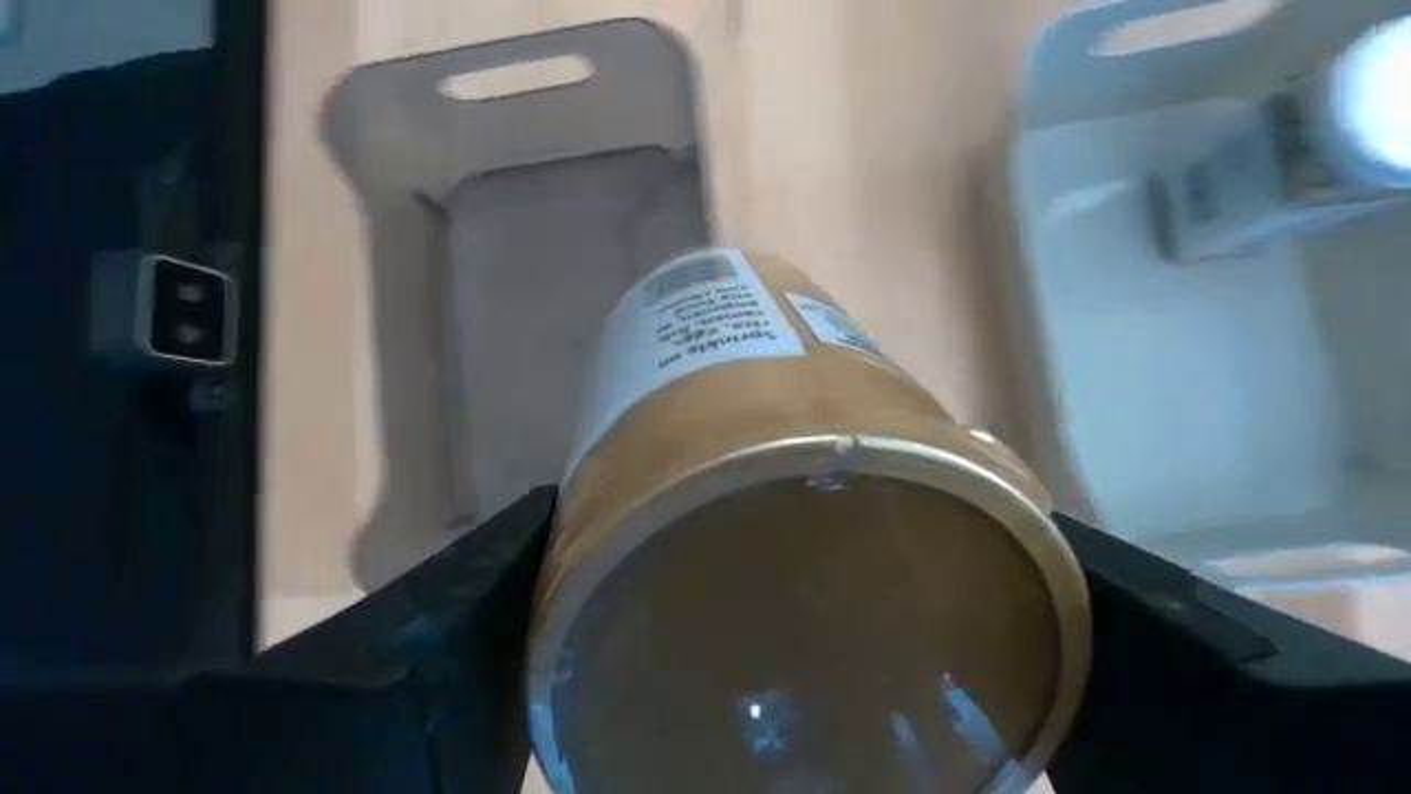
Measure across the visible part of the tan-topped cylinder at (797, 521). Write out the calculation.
Real size: about 4.8 cm
Edges: (558, 521), (1050, 521)
Size in the image = 1050 - 558 = 492 px
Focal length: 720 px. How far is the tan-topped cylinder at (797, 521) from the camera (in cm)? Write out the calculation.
Distance = focal length * real size / size in the image = 720 * 4.8 / 492 = 7.0 cm
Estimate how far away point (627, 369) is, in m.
0.093
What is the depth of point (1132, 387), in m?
0.297
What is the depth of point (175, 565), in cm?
33.1
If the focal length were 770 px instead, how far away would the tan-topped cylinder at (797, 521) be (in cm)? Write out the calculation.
Distance = focal length * real size / size in the image = 770 * 4.8 / 492 = 7.5 cm
